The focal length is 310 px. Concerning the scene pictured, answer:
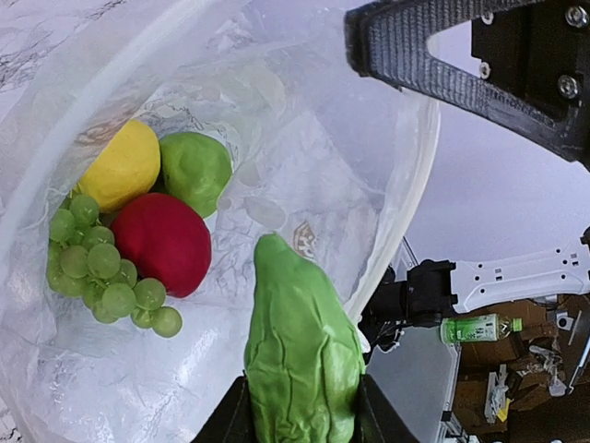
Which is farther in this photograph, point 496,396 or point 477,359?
point 477,359

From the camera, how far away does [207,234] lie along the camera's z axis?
0.20m

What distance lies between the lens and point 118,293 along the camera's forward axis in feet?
0.49

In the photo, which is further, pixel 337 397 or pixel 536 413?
pixel 536 413

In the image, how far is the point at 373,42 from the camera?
58mm

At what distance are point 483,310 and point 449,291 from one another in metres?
0.45

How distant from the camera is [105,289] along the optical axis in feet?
0.49

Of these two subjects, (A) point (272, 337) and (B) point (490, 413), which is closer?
(A) point (272, 337)

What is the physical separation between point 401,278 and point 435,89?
22.80 inches

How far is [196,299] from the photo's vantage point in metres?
0.28

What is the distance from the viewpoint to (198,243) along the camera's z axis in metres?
0.19

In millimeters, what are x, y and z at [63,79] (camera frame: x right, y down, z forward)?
(-221, -137, 208)

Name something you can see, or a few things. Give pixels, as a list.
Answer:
- bag [277,120]

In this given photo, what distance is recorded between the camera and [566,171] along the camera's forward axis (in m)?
0.42

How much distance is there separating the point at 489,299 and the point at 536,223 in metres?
0.31

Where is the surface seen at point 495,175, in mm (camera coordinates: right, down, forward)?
(356, -95, 488)

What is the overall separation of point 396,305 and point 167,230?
35.4 cm

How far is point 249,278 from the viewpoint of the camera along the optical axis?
0.33m
